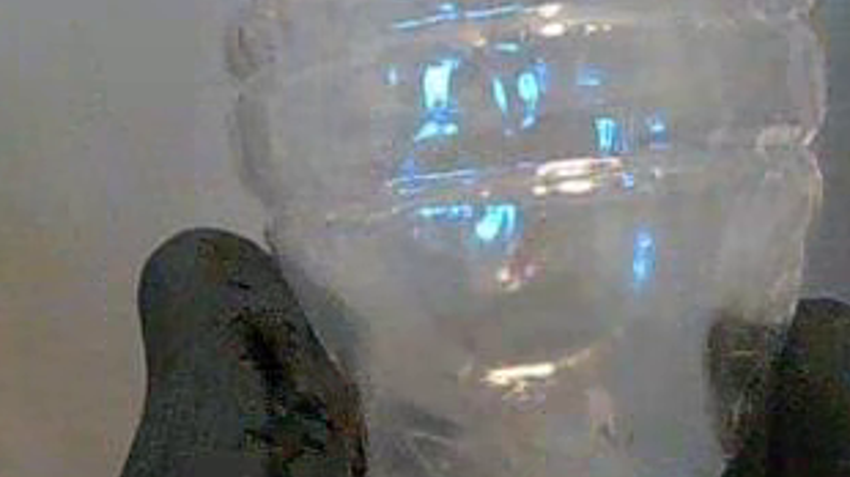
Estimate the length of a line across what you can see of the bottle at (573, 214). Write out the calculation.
Real span ≈ 4.2 cm
Edges: (278, 250), (817, 186)
Span in pixels = √((817 - 278)² + (250 - 186)²) = 543 px
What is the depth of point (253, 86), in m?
0.085
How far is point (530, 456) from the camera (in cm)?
8.0
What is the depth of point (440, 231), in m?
0.076
